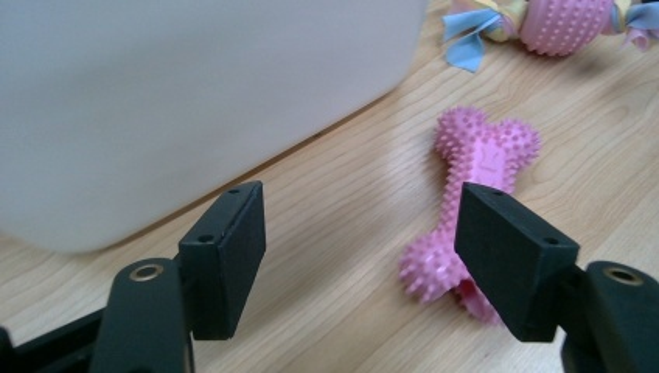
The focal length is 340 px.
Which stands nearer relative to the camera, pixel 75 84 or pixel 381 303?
pixel 75 84

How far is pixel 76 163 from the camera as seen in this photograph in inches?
4.71

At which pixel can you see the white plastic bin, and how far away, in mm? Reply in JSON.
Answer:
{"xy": [179, 94], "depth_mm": 124}

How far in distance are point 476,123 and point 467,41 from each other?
0.11m

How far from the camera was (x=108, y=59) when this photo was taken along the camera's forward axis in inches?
3.92

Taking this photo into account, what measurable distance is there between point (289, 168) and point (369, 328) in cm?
10.1

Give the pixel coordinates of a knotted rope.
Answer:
(560, 24)

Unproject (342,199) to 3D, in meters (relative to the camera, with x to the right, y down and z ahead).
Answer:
(0.007, 0.007, 0.196)

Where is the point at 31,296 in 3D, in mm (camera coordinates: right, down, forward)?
(-147, 54, 166)

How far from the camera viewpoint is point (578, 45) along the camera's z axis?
9.37 inches

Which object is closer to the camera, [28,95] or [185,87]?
[28,95]

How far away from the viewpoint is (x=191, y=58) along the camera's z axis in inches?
4.57

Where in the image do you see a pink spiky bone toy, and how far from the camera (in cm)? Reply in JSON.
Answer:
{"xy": [477, 163], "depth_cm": 17.4}

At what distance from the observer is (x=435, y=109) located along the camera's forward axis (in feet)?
0.77

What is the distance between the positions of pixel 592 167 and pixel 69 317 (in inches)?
11.96

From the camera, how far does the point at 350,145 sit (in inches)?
8.52

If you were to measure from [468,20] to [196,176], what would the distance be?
22.5 centimetres

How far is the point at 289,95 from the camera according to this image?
16.4 cm

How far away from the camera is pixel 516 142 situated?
0.596ft

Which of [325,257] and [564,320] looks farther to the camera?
[325,257]
